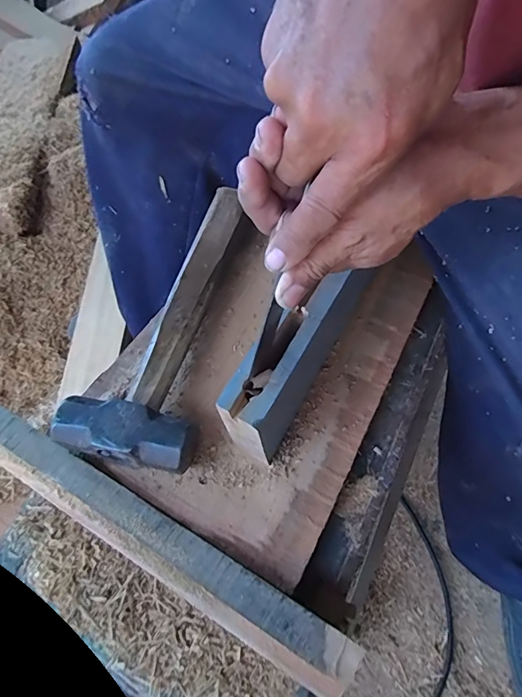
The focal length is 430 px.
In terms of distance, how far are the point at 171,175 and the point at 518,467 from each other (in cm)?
50.3

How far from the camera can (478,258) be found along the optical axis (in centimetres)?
32.4

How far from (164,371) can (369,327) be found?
0.191 meters

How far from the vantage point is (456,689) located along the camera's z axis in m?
0.634

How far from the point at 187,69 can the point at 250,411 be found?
0.361m

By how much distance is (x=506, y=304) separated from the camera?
0.316 m

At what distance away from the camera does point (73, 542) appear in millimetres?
348

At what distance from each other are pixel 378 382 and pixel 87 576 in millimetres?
272

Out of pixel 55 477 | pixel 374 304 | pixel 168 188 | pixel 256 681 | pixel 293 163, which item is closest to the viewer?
pixel 293 163

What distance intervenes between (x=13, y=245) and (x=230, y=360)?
0.601m

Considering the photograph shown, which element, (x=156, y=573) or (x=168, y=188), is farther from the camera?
(x=168, y=188)

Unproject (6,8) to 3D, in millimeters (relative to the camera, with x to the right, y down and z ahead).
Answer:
(-905, -1214, 1533)

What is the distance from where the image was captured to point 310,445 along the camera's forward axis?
13.75 inches

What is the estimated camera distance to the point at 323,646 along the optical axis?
0.271m

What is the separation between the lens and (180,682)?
29.3 centimetres

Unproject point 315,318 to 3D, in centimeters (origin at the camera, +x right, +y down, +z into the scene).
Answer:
(3.8, -2.2, 30.2)

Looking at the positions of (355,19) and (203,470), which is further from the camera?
(203,470)

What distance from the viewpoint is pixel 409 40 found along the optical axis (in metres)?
0.143

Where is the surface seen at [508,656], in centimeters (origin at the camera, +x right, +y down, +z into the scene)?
(36.9, 45.5, 64.8)

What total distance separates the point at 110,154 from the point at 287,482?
45.3 centimetres

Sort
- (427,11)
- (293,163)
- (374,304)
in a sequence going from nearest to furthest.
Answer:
(427,11) → (293,163) → (374,304)

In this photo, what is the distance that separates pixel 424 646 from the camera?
668mm
